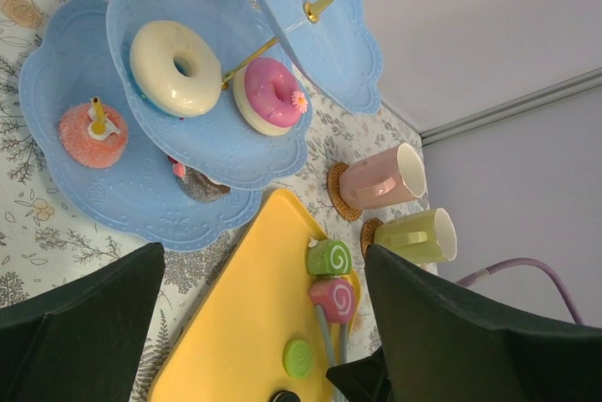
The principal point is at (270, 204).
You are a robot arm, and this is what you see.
Q1. What are the coordinates, in centimeters, of the pink swirl roll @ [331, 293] in a camera-centered frame with axes x right, y up, z backward?
A1. (7.8, -11.3, -46.0)

Q2. Tell me the x, y, z offset in centimeters from the gripper's fingertips to the white doughnut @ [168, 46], along camera axes x right, y up, z backward.
A2. (-6.6, 12.5, -9.1)

